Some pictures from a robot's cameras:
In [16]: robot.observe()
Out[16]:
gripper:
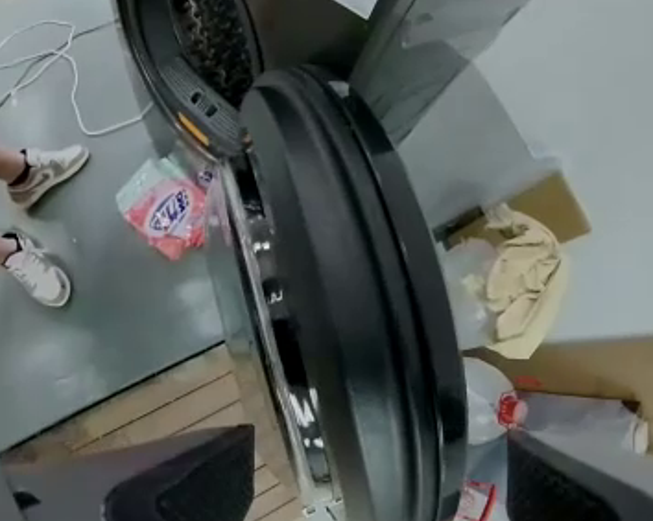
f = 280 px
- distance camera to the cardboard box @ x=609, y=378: 56 centimeters
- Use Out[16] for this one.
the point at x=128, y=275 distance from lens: 71 centimeters
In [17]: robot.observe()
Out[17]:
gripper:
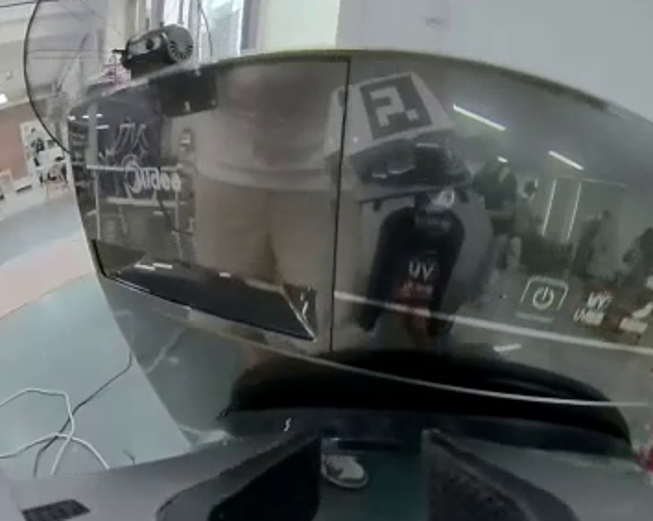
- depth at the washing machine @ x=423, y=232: 11 centimeters
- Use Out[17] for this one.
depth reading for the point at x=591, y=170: 7 centimeters
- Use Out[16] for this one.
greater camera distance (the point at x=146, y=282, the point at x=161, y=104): the point at x=146, y=282
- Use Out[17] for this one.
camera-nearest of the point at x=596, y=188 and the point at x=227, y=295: the point at x=596, y=188
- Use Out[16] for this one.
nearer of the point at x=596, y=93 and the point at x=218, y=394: the point at x=596, y=93
